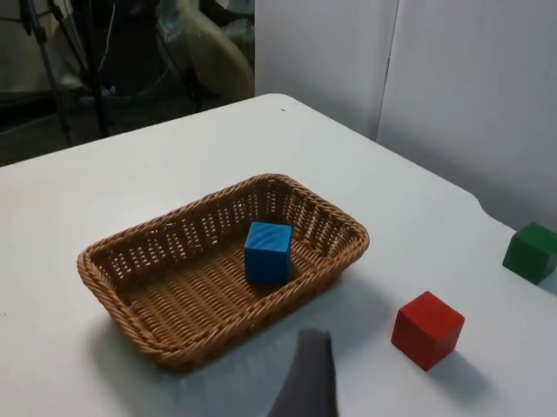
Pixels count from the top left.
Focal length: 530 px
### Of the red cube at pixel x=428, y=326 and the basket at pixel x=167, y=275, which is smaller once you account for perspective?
the red cube

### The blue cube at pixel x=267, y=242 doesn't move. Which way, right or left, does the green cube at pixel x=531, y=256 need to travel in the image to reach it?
left

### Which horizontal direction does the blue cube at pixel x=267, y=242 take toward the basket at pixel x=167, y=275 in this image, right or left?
left

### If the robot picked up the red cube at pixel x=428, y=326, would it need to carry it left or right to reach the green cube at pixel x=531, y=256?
right

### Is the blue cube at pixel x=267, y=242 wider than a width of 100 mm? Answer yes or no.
no

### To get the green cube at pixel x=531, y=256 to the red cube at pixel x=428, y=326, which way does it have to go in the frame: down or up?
down

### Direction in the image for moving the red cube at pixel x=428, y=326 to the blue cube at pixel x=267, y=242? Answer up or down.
up

